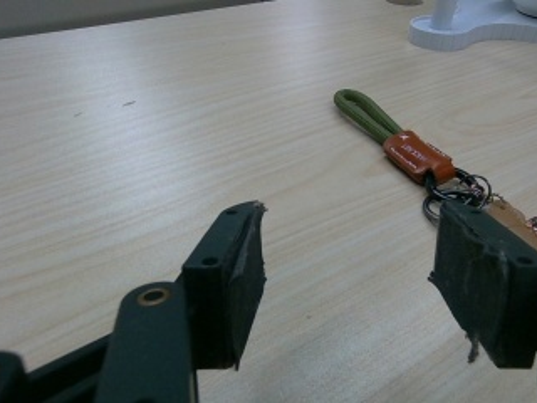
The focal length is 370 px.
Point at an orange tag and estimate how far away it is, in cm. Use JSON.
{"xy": [415, 155], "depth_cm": 19.3}
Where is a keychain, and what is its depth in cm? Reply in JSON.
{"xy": [450, 183], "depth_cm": 18.5}
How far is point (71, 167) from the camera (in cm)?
19.8
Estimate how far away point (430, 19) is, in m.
0.364
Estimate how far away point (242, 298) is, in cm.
7.6
